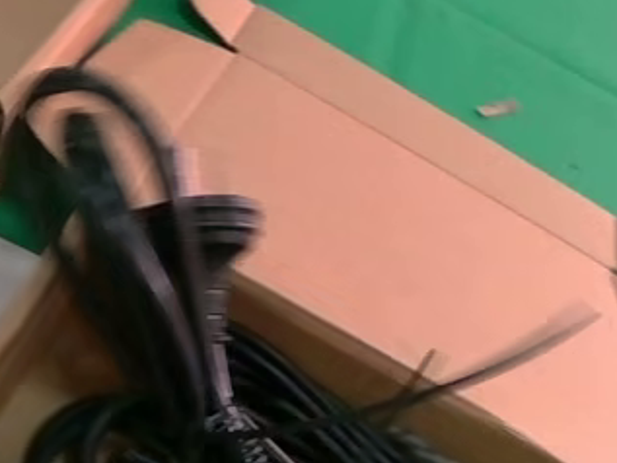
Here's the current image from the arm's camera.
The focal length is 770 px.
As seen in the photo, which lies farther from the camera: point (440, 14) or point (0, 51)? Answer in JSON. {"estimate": "point (440, 14)"}
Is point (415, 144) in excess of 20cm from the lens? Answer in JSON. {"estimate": true}
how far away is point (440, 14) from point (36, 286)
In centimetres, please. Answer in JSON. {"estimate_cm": 36.5}
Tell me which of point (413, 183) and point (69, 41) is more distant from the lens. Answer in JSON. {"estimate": "point (413, 183)"}
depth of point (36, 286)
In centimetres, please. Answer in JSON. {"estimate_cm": 21.4}
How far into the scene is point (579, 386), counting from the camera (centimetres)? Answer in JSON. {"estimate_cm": 31.3}
